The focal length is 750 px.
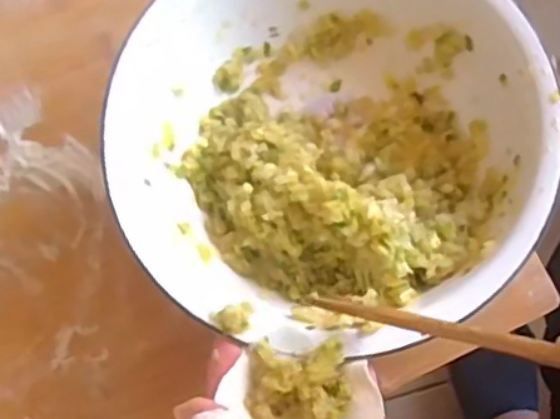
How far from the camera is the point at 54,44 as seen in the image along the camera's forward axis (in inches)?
18.41

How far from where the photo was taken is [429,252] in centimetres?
36.9

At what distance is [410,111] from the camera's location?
43.1 cm

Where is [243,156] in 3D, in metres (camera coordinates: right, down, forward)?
(-0.018, -0.028, 0.400)

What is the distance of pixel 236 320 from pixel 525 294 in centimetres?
17.0

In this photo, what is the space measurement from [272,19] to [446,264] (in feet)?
0.573

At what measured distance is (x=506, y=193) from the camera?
0.376 metres

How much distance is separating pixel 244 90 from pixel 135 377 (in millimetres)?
172

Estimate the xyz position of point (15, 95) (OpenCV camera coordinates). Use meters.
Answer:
(-0.156, -0.069, 0.460)

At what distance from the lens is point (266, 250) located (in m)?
0.392

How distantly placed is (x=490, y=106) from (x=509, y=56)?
0.099 feet

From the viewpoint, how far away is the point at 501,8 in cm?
38.0

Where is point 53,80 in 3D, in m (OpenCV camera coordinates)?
(-0.135, -0.078, 0.460)

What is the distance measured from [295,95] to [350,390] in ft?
0.603

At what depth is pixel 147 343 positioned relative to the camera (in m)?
0.418

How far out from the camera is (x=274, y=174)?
0.390 meters

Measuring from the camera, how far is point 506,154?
389 millimetres
